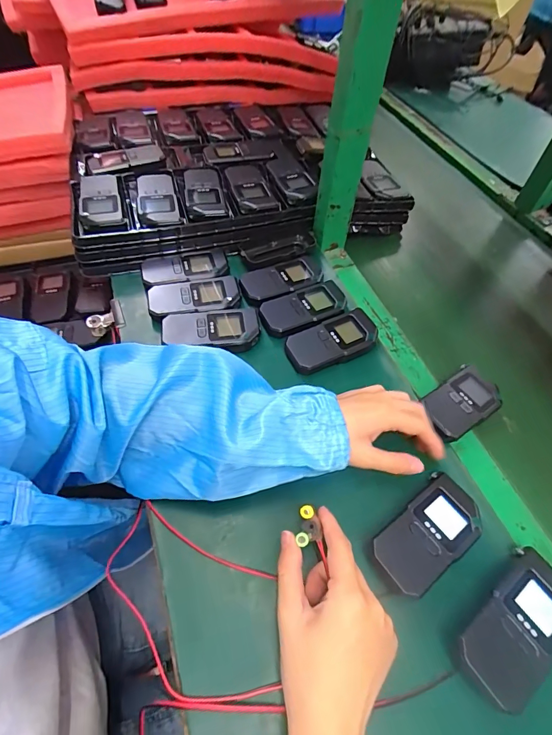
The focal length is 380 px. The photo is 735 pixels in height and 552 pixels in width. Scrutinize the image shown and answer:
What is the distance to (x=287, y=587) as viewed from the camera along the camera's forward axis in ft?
0.935

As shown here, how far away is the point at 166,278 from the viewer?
19.82 inches

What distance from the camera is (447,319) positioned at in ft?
2.378

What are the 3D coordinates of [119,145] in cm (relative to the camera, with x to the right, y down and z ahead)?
(-25.5, -36.3, 62.1)

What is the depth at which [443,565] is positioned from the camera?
317mm

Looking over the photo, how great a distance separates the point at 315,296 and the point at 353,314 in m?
0.056

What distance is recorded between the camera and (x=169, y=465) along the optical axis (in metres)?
0.356

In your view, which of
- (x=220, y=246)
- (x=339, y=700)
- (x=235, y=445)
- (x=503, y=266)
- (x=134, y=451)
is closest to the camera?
(x=339, y=700)

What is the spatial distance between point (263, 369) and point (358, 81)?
0.329 metres

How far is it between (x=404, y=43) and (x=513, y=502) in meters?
1.076

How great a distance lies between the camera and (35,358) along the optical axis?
0.312 m

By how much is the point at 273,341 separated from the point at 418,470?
0.224m

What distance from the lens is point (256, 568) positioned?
33.1cm

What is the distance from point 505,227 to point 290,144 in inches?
16.25

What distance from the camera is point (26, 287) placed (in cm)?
62.7

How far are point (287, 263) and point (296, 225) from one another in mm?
71

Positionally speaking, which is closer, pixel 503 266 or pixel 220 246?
pixel 220 246

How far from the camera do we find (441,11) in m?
0.906

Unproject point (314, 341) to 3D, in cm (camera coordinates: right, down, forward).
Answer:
(4.5, -3.1, 45.5)

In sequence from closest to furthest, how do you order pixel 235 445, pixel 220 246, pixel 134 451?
1. pixel 235 445
2. pixel 134 451
3. pixel 220 246

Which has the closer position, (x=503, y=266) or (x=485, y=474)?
(x=485, y=474)

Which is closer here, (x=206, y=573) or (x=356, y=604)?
(x=356, y=604)

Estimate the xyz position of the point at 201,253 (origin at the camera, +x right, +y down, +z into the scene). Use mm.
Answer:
(-106, -162, 537)
